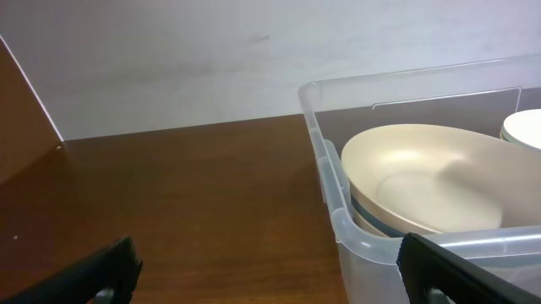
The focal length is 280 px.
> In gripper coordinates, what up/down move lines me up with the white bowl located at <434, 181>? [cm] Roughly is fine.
down by 10 cm
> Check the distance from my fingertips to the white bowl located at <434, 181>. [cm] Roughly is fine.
roughly 30 cm
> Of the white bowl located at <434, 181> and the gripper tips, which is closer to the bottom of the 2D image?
the gripper tips
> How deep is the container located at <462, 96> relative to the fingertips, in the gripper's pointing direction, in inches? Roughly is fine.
roughly 11 in
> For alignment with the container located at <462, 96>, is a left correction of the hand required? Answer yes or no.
no
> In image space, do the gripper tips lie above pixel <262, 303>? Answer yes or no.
yes
